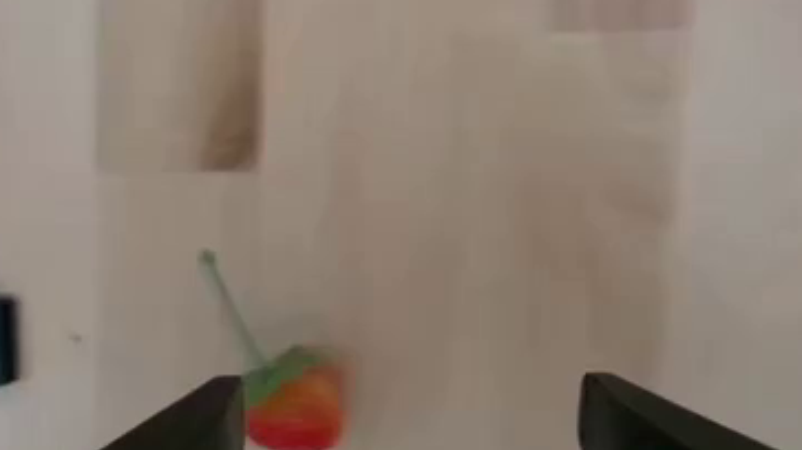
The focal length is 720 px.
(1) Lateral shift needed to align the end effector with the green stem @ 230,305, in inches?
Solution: left by 1.5 inches
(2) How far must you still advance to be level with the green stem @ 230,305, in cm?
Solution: 7.2 centimeters
